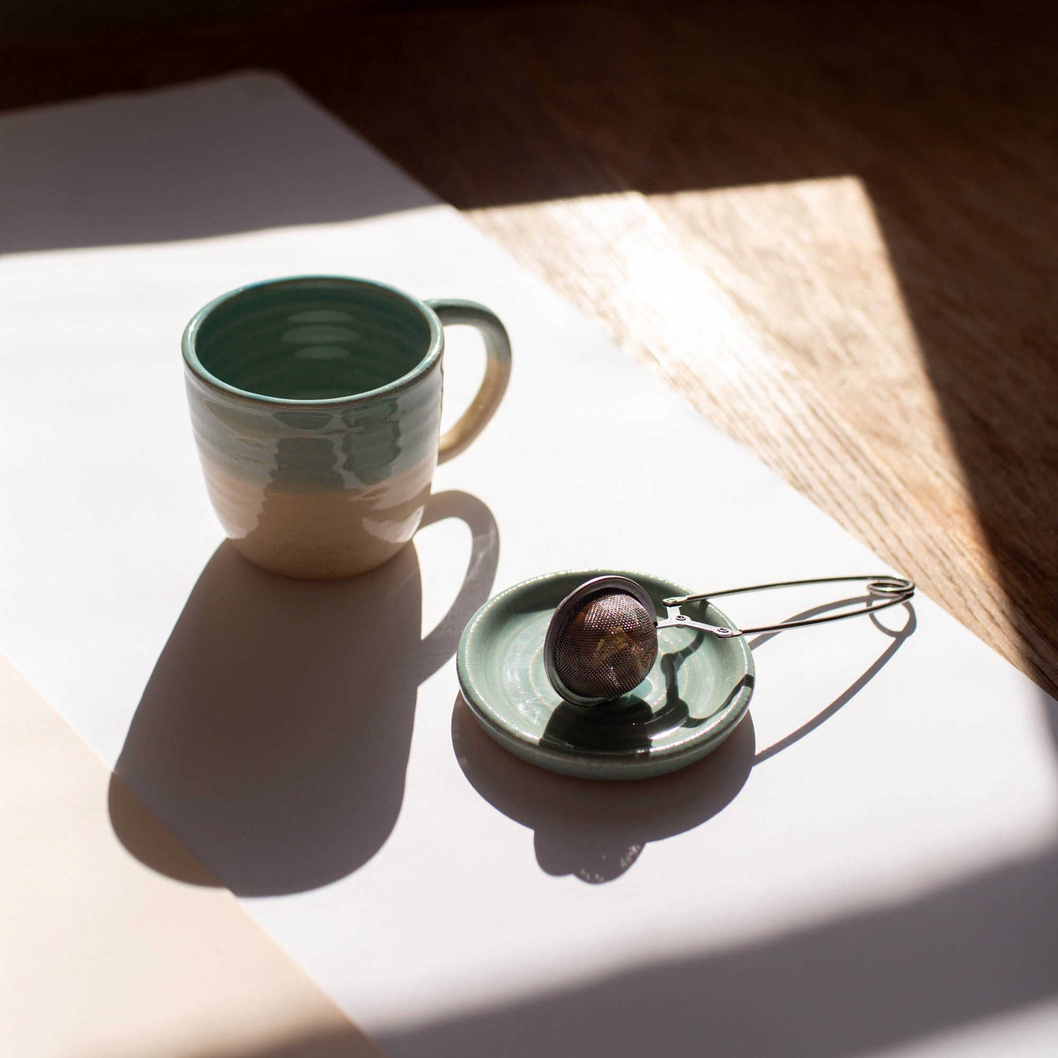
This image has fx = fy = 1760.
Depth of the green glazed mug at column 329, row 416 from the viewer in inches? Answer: 22.1
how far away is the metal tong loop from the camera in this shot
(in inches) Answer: 24.6
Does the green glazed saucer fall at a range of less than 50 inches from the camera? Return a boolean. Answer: true
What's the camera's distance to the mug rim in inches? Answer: 22.1
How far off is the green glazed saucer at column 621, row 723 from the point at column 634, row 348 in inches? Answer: 10.1
